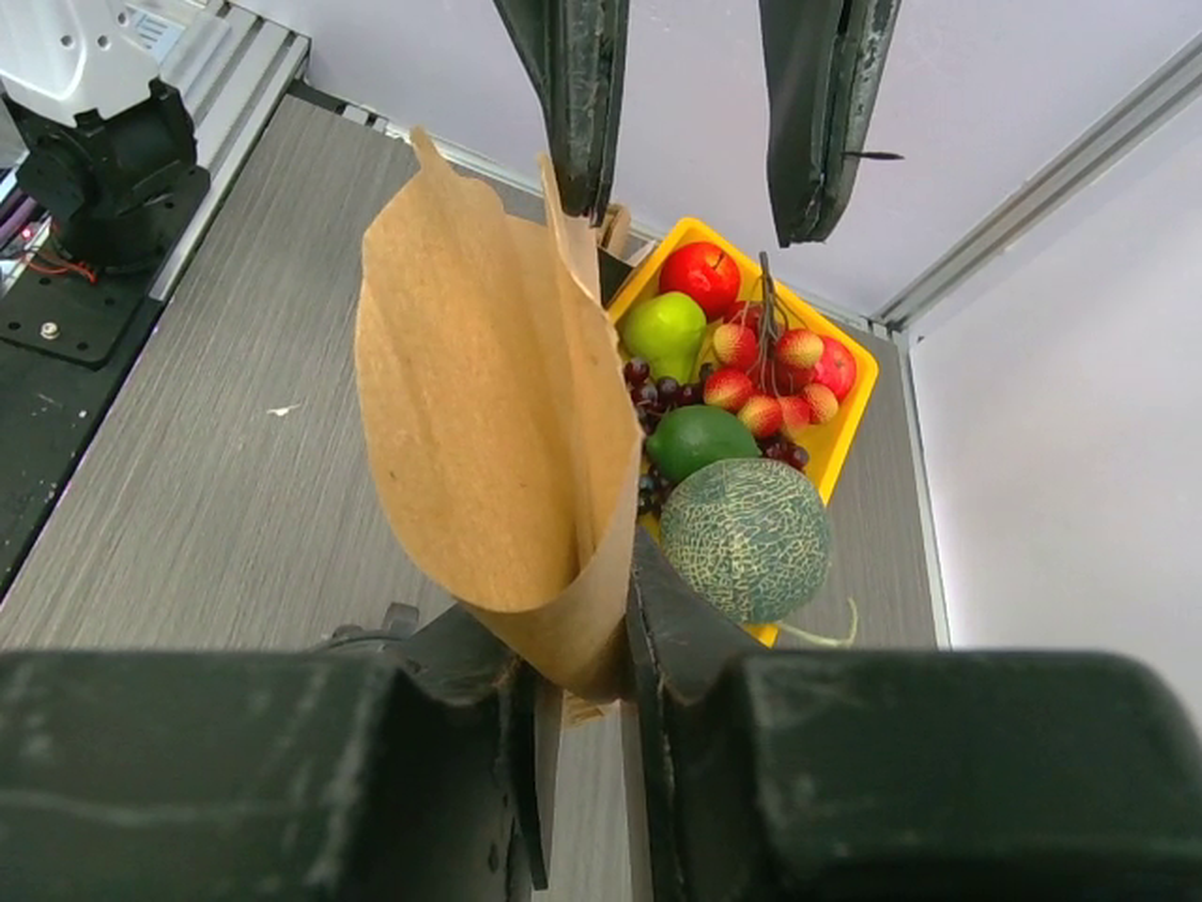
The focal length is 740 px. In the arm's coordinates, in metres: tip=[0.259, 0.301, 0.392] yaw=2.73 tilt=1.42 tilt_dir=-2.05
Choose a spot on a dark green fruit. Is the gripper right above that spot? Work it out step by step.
Dark green fruit: pixel (699, 442)
Spot straight below the gripper: (337, 763)
Error right in the image ≈ 0.210 m
Error up in the image ≈ 0.228 m
Image right, in the arm's axes = (cos(yaw), sin(yaw)) = (cos(2.73), sin(2.73)) = (-0.916, 0.400)
Image up, in the arm's axes = (-sin(yaw), cos(yaw)) = (-0.400, -0.916)
Move = error right × image right + error up × image up = 0.210 × (-0.916, 0.400) + 0.228 × (-0.400, -0.916) = (-0.284, -0.125) m
Target = tip + move = (0.259, 0.301) + (-0.284, -0.125) = (-0.025, 0.176) m
Length of the move = √((-0.284)² + (-0.125)²) = 0.310 m
Lined up (within 0.02 m)? 0.310 ≥ 0.02, so no
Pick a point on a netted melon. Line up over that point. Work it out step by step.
Netted melon: pixel (744, 538)
Spot straight below the gripper: (337, 763)
Error right in the image ≈ 0.207 m
Error up in the image ≈ 0.130 m
Image right, in the arm's axes = (cos(yaw), sin(yaw)) = (cos(2.73), sin(2.73)) = (-0.916, 0.400)
Image up, in the arm's axes = (-sin(yaw), cos(yaw)) = (-0.400, -0.916)
Move = error right × image right + error up × image up = 0.207 × (-0.916, 0.400) + 0.130 × (-0.400, -0.916) = (-0.242, -0.036) m
Target = tip + move = (0.259, 0.301) + (-0.242, -0.036) = (0.017, 0.265) m
Length of the move = √((-0.242)² + (-0.036)²) = 0.245 m
Lined up before the move (within 0.02 m)? 0.245 ≥ 0.02, so no
